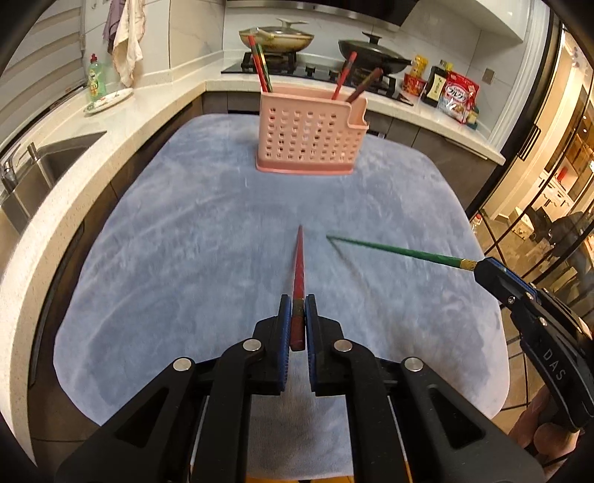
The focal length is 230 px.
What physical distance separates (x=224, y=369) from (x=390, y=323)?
0.25m

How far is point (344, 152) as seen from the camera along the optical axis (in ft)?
1.28

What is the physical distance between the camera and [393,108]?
0.65 metres

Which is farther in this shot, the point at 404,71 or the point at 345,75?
the point at 404,71

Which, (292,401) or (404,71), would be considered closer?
(292,401)

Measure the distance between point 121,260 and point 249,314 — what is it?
0.20 metres

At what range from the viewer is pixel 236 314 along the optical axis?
23.9 centimetres

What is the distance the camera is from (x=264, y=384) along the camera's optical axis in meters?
0.06

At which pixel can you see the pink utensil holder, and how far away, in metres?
(309, 138), 0.348 metres

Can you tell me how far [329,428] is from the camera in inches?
6.94

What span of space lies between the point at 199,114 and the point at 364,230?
68.0 cm

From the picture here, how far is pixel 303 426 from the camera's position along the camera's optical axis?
0.18 metres

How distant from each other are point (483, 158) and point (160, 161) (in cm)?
118.9

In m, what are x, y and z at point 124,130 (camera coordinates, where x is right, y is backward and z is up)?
(-0.378, -0.349, 0.241)

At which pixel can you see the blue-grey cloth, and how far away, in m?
(178, 267), 0.257 m

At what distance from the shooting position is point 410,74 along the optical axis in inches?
36.35

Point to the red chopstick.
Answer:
(299,267)

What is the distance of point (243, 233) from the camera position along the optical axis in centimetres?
30.4

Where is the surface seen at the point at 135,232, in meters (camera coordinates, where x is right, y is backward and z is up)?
(-0.238, -0.275, 0.013)

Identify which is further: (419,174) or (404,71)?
(404,71)
